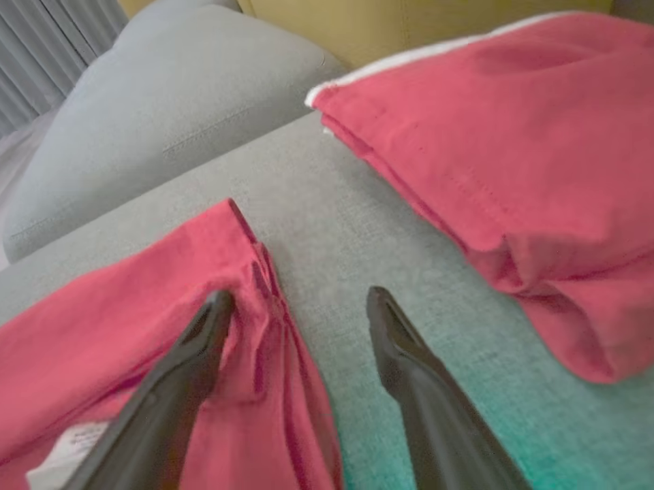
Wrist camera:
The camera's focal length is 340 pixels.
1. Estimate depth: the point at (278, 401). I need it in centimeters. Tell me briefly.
The point at (278, 401) lies at roughly 10.0 cm from the camera.
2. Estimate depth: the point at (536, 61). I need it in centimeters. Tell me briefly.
The point at (536, 61) lies at roughly 13.6 cm from the camera.
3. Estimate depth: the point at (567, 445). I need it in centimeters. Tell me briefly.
The point at (567, 445) lies at roughly 8.3 cm from the camera.
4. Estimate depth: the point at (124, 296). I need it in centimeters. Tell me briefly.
The point at (124, 296) lies at roughly 13.4 cm from the camera.
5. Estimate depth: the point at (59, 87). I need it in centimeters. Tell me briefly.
The point at (59, 87) lies at roughly 277.1 cm from the camera.
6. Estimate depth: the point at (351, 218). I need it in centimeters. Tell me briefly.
The point at (351, 218) lies at roughly 15.9 cm from the camera.
